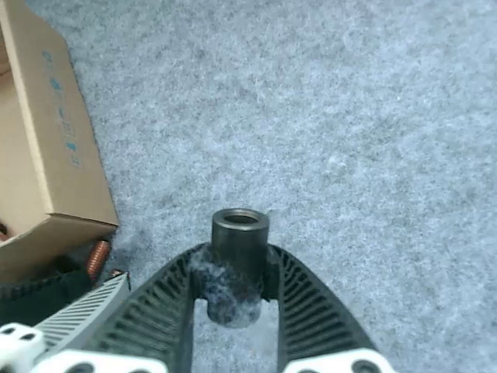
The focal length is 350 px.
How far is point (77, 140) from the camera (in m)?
0.205
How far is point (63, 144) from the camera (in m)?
0.190
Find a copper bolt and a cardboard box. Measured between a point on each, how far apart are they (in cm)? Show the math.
Copper bolt: pixel (101, 250), depth: about 20.1 cm
Cardboard box: pixel (56, 201), depth: about 16.4 cm
Offset across the image: about 3.0 cm
Depth offset = 20.1 - 16.4 = 3.7 cm
Total distance = sqrt(offset across the image^2 + depth offset^2) = sqrt(3.0^2 + 3.7^2) = 4.8 cm
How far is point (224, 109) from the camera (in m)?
0.207
